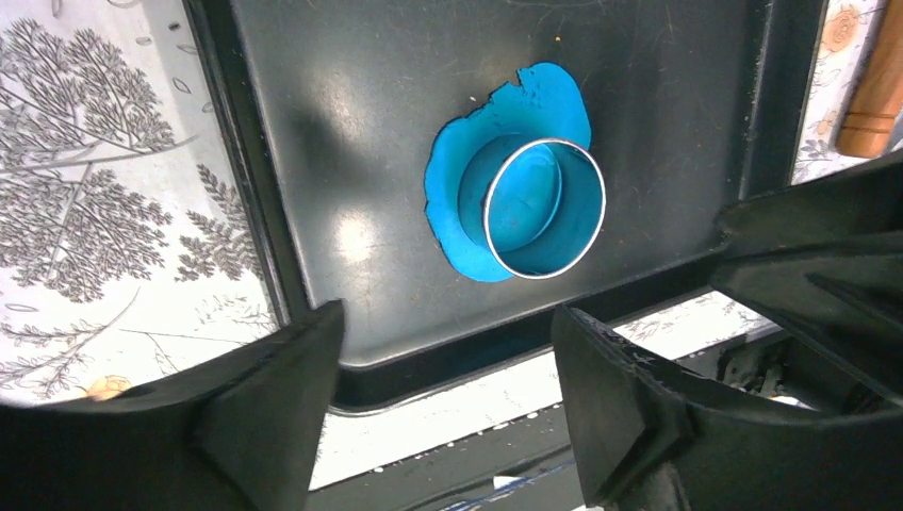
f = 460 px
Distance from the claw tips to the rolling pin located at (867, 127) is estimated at 15.3 in.
